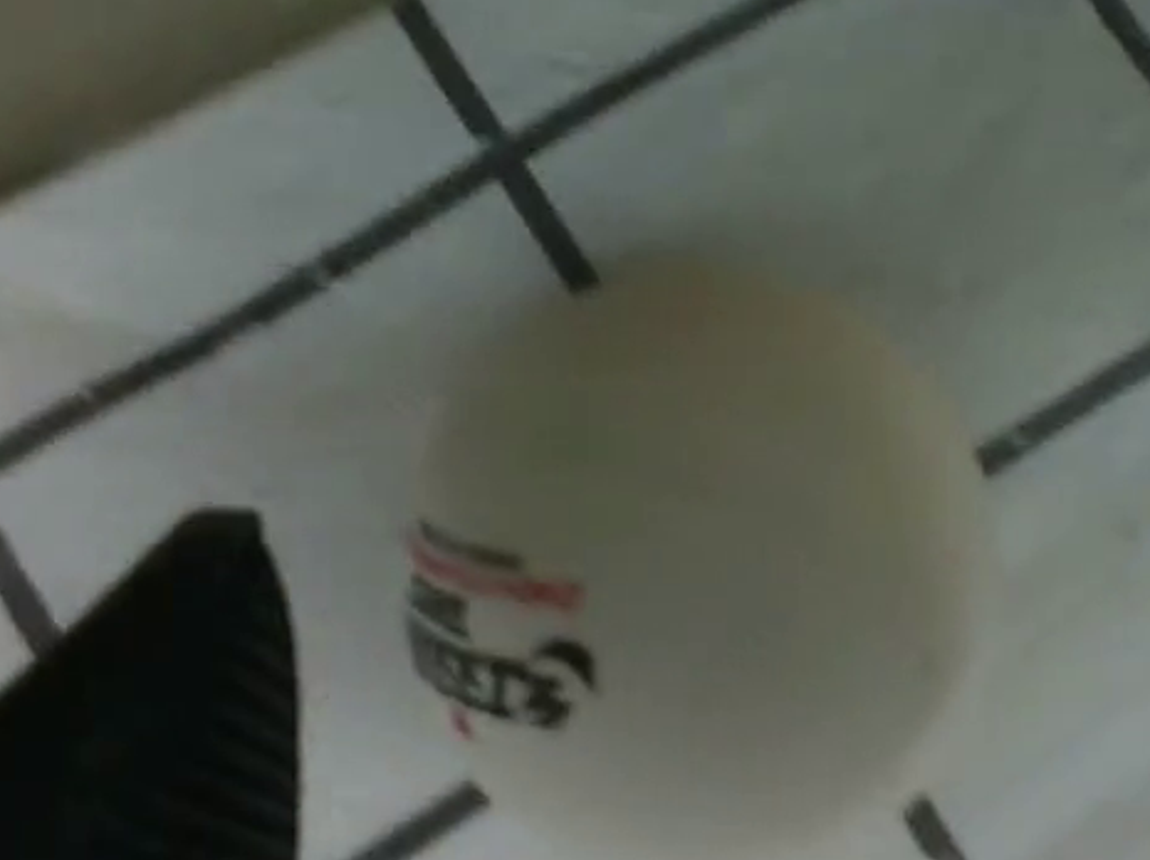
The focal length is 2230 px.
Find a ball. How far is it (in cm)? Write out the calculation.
Location: (703, 562)
Endpoints: (421, 508), (979, 632)
Apparent span = sqrt((979 - 421)^2 + (632 - 508)^2) = 572 px
True span: about 3.8 cm
Distance = focal length * true span / apparent span = 2230 * 3.8 / 572 = 14.8 cm
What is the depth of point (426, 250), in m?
0.174
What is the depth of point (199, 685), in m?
0.097
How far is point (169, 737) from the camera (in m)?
0.093
